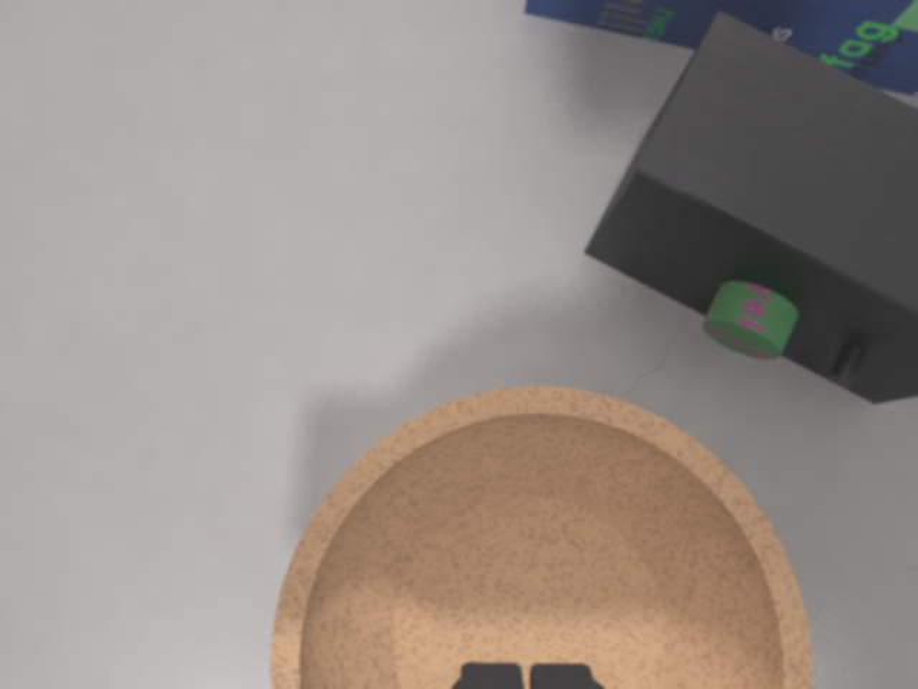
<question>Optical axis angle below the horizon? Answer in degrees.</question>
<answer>79</answer>
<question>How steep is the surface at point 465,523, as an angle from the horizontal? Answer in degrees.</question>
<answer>1</answer>
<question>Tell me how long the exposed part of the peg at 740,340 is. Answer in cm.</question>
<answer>0.8</answer>
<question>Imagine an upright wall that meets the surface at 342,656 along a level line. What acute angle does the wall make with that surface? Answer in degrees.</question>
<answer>42</answer>
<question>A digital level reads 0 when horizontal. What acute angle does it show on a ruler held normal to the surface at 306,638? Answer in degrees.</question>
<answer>21</answer>
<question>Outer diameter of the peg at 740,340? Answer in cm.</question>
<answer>1.5</answer>
